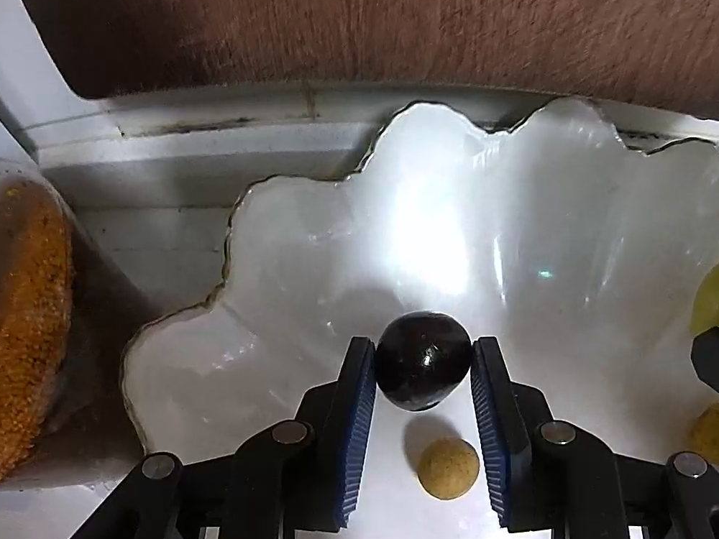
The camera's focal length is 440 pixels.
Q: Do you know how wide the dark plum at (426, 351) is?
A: That'd be about 2.8 cm.
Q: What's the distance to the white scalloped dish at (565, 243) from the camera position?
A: Around 18.2 cm.
